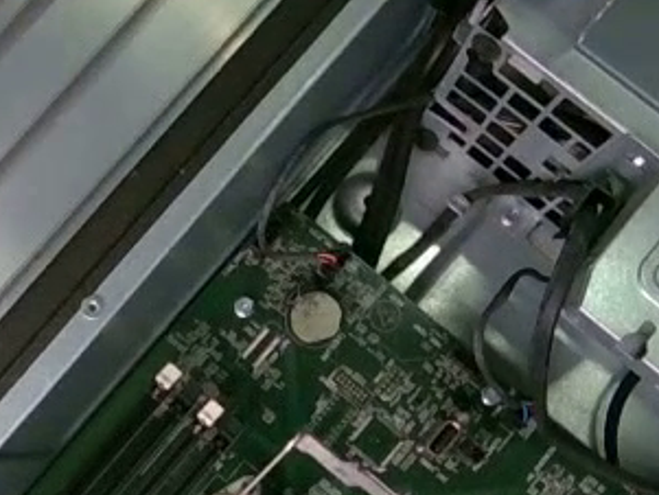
- Could you estimate how far the spot at 14,373 is from the camera?
(A) 7.1 inches
(B) 4.0 inches
- A
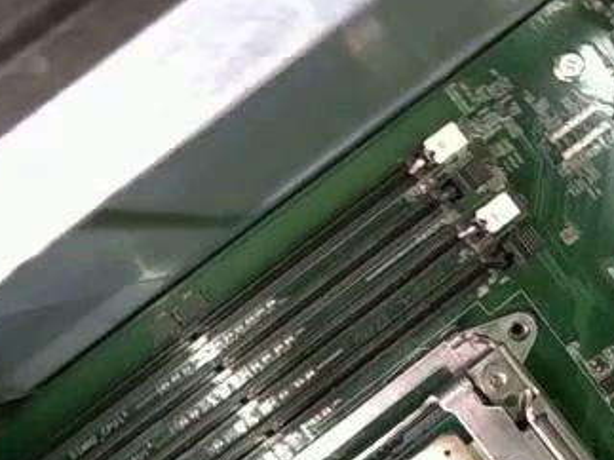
- Could you estimate how far the spot at 168,215 is from the camera?
(A) 4.8 inches
(B) 9.8 inches
(C) 20.0 inches
(D) 2.4 inches
- A
